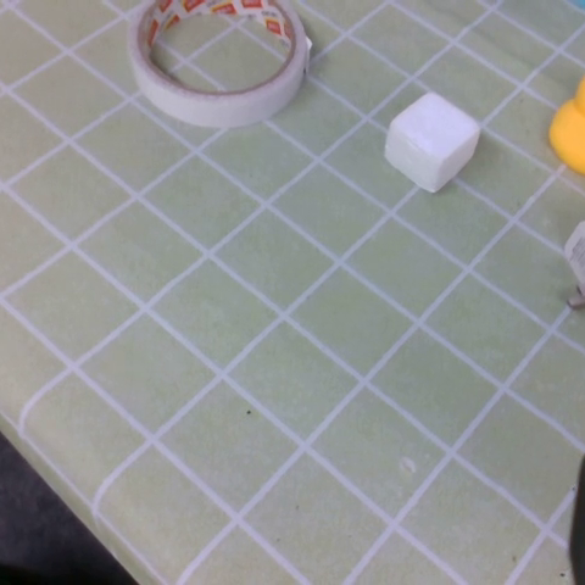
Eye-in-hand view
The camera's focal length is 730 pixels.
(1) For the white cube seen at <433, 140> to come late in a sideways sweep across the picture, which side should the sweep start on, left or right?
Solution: Left.
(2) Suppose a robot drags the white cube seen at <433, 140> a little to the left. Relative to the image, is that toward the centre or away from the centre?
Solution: Toward the centre.
